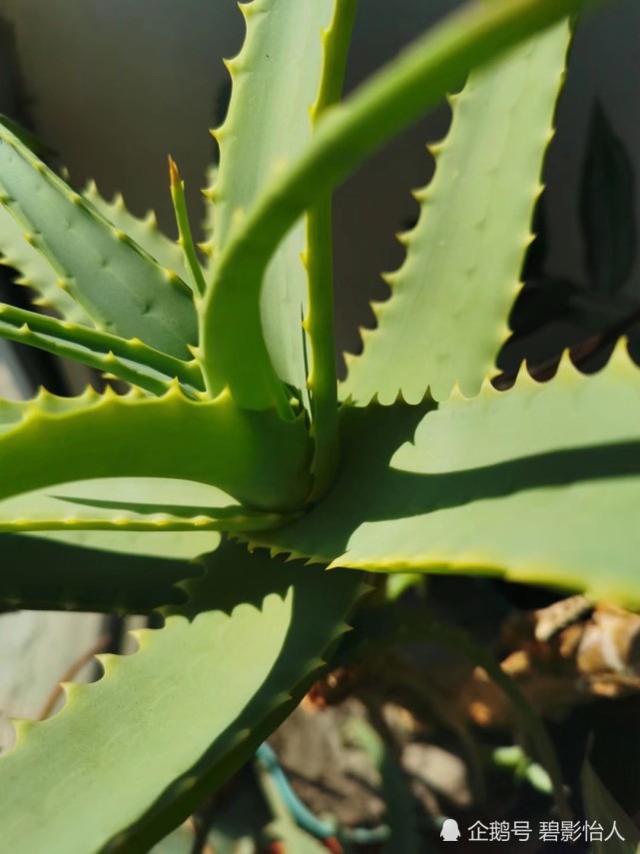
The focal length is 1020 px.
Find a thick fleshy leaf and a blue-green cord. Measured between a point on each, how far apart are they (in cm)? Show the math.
Thick fleshy leaf: at (465, 235), depth ~ 33.1 cm
Blue-green cord: at (308, 814), depth ~ 42.2 cm
Offset in the image plane ~ 22.8 cm
Depth offset = 42.2 - 33.1 = 9.1 cm
Straight-line distance = sqrt(offset in the image plane**2 + depth offset**2) = sqrt(22.8**2 + 9.1**2) = 24.5 cm
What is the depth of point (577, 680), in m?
0.449
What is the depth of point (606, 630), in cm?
45.6
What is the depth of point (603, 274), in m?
0.455
